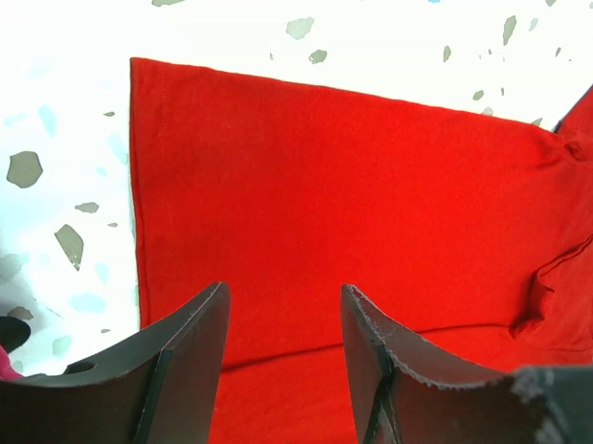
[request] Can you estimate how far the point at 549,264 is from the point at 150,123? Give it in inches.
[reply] About 17.9 inches.
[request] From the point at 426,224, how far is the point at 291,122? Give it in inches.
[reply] About 6.2 inches.
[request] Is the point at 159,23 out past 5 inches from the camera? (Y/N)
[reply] Y.
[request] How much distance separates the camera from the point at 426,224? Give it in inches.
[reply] About 12.8 inches.
